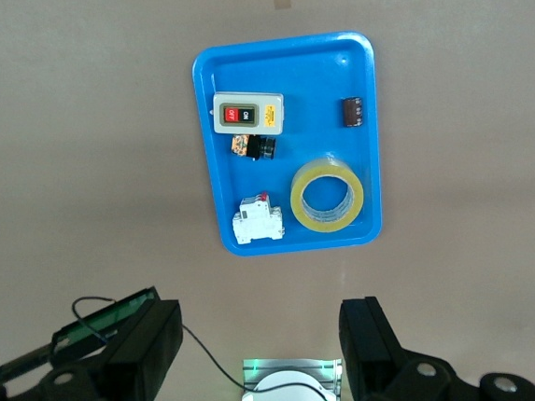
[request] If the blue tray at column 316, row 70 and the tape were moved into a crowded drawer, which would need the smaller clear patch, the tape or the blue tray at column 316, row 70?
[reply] the tape
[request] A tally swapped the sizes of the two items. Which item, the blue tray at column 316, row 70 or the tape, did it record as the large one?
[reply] the tape
